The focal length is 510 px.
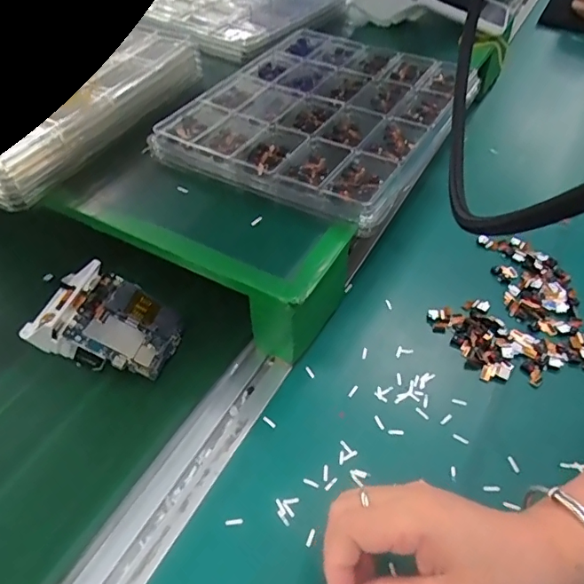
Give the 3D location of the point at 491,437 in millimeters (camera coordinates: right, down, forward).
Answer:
(150, 109, 384)

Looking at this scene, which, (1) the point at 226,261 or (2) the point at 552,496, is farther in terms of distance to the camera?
(1) the point at 226,261

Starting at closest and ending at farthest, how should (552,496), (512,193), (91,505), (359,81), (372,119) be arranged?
1. (552,496)
2. (91,505)
3. (372,119)
4. (359,81)
5. (512,193)

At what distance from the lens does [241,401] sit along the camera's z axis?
0.416 m

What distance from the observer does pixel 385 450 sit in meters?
0.377

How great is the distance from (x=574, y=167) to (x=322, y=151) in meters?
0.798

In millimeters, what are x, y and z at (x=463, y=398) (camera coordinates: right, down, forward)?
(136, 85, 405)

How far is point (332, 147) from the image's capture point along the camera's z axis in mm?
459

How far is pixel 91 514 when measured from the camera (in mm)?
374

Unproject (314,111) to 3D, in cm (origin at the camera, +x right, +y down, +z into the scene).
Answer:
(2.3, -18.0, 50.8)

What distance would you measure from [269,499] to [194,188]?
0.869 feet

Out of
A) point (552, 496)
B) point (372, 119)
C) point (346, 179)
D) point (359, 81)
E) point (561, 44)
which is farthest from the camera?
point (561, 44)

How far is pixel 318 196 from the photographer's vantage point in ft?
1.336

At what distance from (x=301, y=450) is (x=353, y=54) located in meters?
0.464

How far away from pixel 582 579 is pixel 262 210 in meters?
0.320

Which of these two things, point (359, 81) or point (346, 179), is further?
point (359, 81)

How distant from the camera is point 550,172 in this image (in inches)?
43.86

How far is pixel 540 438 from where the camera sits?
384 mm

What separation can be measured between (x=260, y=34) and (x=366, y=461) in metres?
0.537

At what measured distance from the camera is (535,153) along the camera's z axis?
1.113 m

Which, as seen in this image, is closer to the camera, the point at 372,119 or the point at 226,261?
the point at 226,261

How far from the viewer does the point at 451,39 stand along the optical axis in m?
0.684

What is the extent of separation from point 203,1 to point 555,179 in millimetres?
825
